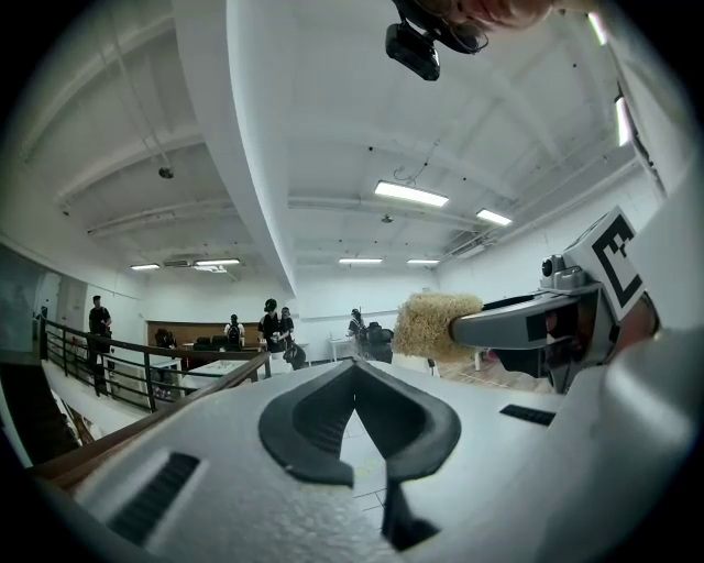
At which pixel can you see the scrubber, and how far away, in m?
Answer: 437,326, 0.13 m
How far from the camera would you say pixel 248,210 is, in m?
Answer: Estimated at 1.14 m.
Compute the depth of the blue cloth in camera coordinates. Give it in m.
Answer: This photo doesn't show any blue cloth.
